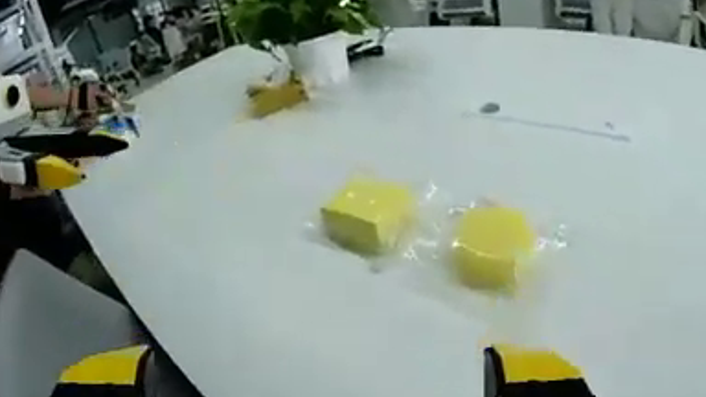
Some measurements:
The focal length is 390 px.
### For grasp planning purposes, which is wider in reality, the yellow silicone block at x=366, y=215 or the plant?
The plant

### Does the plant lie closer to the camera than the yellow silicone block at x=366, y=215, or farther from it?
Farther

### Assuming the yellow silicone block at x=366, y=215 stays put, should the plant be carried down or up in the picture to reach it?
Down

